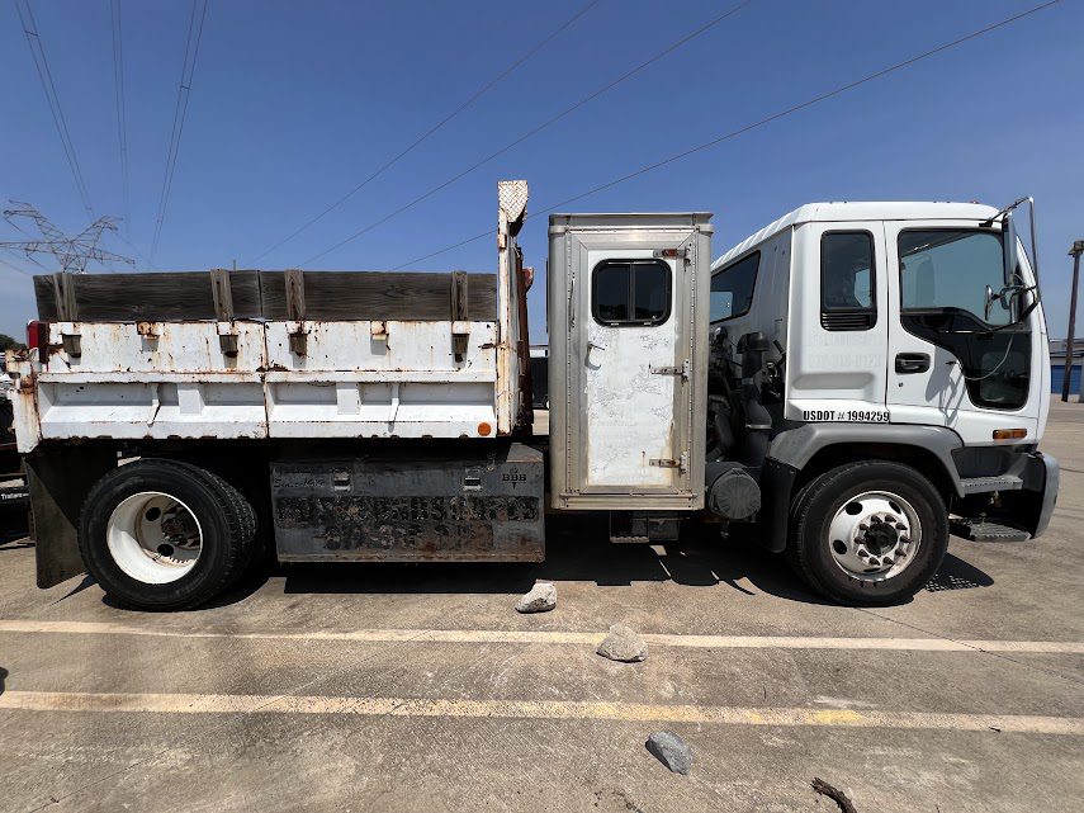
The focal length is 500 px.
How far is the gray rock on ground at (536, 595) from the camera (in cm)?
342.6
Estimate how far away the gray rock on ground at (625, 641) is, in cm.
291.0
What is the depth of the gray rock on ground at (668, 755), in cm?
214.8
